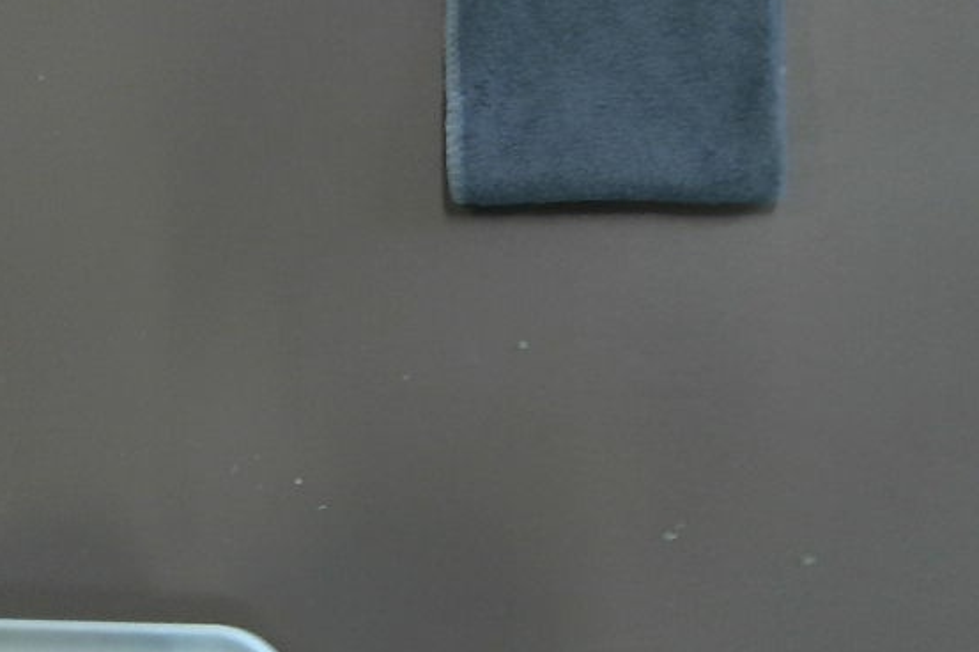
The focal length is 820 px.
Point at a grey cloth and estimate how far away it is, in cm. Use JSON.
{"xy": [613, 32], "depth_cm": 30.9}
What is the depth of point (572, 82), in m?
0.308
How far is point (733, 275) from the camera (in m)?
0.298
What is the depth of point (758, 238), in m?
0.300
